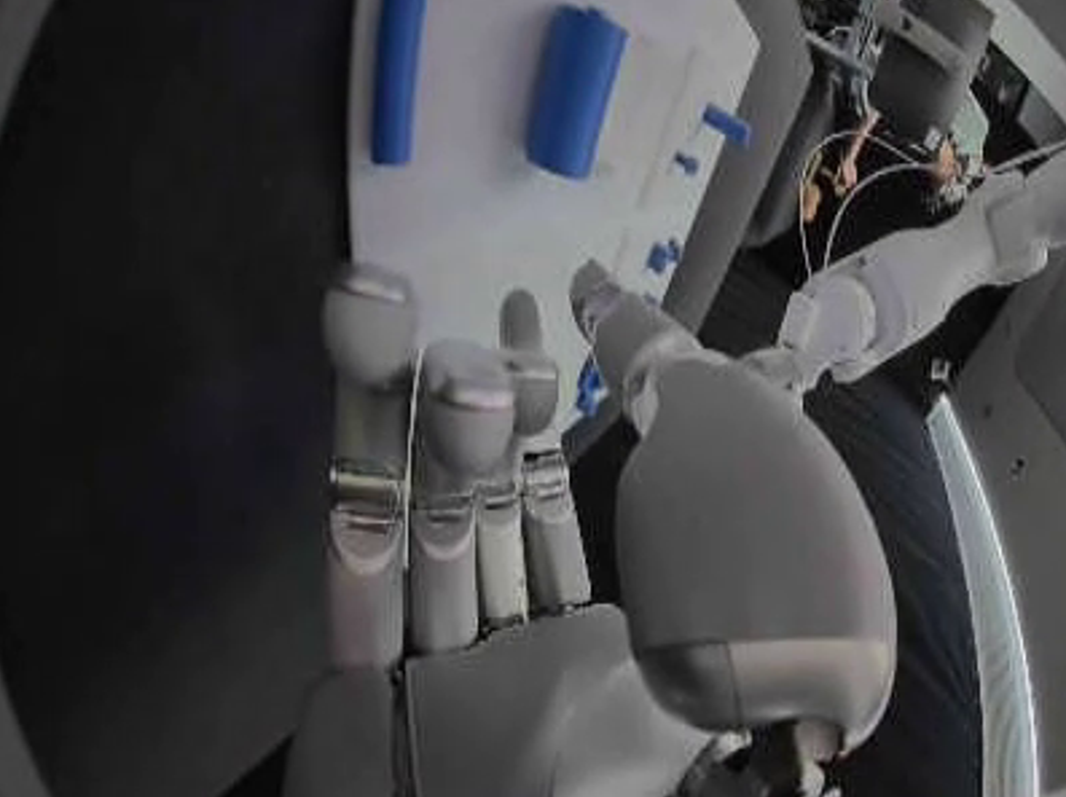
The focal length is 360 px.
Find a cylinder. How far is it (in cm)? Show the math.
Position in the image: (578, 89)
Opposite edges: (548, 173), (593, 10)
Span in pixels = sqrt((593 - 548)**2 + (173 - 10)**2) = 169 px
Real span ~ 6.0 cm
Depth = focal length * real span / span in pixels = 360 * 6.0 / 169 = 12.8 cm
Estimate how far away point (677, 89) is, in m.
0.221
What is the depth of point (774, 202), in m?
1.298
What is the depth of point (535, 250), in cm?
20.8
